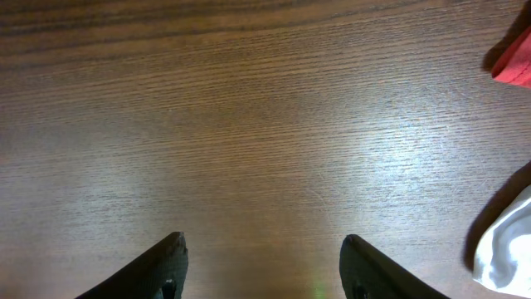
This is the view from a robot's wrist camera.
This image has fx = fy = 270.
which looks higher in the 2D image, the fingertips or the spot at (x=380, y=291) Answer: the fingertips
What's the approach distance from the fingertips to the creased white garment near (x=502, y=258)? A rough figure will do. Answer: 9 centimetres
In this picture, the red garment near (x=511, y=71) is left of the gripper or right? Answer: right
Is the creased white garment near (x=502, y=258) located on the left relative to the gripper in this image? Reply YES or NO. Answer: NO
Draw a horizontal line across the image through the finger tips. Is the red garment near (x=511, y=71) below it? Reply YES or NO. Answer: NO
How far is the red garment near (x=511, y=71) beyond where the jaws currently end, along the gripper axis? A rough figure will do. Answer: 9 centimetres
